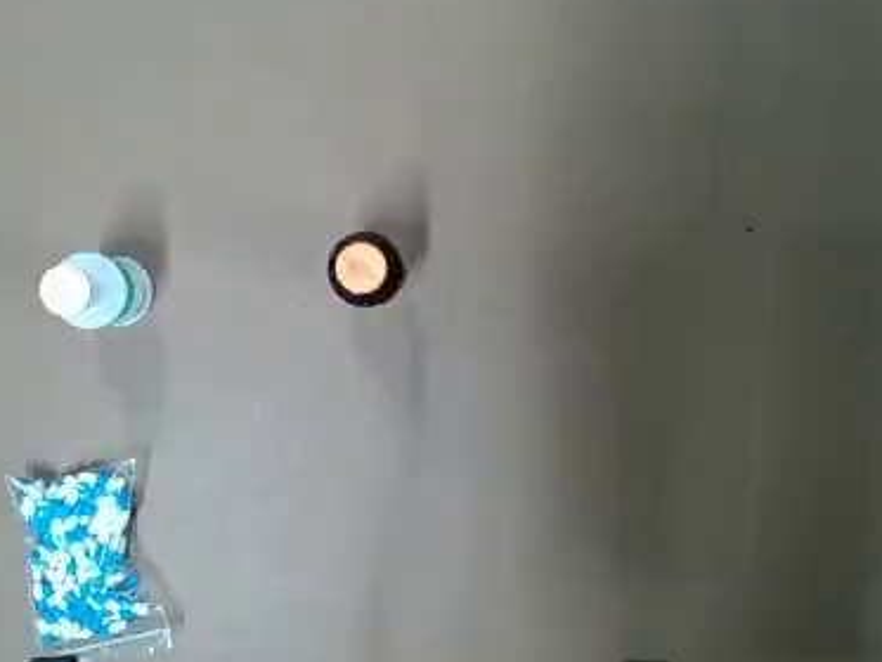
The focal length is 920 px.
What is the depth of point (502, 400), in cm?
61.9
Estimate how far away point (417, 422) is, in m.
0.62
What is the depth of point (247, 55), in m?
0.60
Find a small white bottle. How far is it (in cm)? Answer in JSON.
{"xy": [95, 291], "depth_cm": 53.5}
